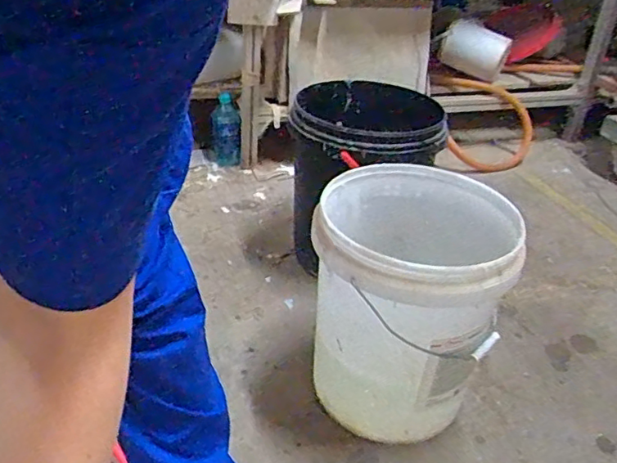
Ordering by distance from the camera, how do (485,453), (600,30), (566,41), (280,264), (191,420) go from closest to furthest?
(191,420)
(485,453)
(280,264)
(600,30)
(566,41)

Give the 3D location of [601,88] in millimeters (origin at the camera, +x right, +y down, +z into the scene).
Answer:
(873, -425, 1707)

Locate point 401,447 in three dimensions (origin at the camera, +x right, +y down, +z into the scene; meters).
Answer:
(0.150, 0.349, 0.924)

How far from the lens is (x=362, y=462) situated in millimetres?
898

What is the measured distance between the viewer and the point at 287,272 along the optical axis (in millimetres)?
1316

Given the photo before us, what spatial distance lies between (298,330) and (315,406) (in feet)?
0.582

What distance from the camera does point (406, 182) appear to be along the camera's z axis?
0.983 metres

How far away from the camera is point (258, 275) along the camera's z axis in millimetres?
1299

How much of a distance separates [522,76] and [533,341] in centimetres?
114.8

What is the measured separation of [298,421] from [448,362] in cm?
28.9

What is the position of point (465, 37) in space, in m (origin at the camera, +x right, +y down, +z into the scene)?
(0.511, -0.634, 1.871)

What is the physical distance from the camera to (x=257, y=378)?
3.397 ft

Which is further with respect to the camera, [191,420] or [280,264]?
[280,264]

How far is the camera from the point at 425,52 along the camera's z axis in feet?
5.684

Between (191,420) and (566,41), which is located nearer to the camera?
(191,420)

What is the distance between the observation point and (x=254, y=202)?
160.1cm

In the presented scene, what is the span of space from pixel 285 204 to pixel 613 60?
3.350 feet

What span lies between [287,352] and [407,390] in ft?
0.986

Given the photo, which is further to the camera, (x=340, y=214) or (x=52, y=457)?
(x=340, y=214)

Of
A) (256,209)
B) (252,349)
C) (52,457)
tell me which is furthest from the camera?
(256,209)

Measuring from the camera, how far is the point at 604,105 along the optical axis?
166.5cm

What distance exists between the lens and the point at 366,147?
42.41 inches

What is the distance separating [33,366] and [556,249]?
52.79 inches
